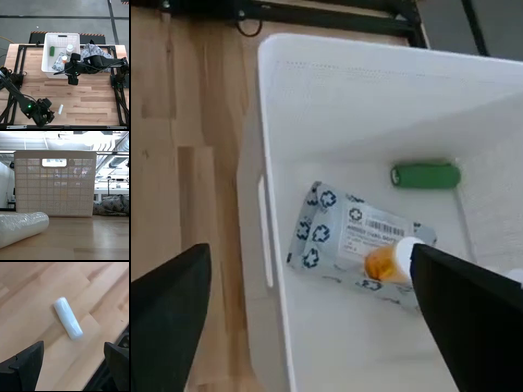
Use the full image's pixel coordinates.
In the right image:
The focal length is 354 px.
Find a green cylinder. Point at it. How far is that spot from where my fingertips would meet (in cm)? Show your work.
Where the fingertips would meet: pixel (317, 256), depth ≈ 10.9 cm
Green cylinder: pixel (426, 173), depth ≈ 51.3 cm
Ahead = object depth − fingertip depth = 51.3 − 10.9 = 40.4 cm
Right of the fingertips ≈ 19.8 cm
Down from the fingertips ≈ -5.1 cm
Total distance = √(ahead² + right² + down²) = √(40.4² + 19.8² + (-5.1)²) = 45.3 cm
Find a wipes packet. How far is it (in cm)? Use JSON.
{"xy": [348, 240], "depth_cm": 42.1}
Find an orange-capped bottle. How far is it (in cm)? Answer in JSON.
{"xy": [391, 260], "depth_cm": 36.1}
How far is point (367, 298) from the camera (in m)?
0.450
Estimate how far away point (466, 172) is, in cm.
52.0
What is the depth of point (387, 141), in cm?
45.8
